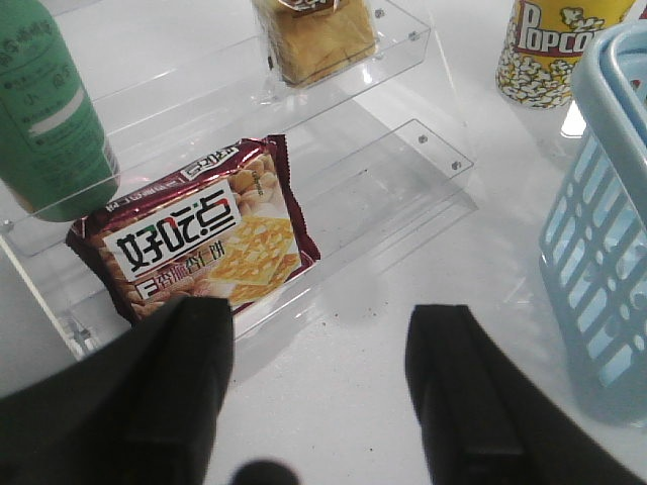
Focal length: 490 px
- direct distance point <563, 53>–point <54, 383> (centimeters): 51.8
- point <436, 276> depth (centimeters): 41.3
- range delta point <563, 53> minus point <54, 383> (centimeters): 40.1
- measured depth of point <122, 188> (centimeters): 30.8
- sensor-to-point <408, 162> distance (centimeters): 49.3
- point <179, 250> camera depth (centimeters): 31.0
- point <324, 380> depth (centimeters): 35.8
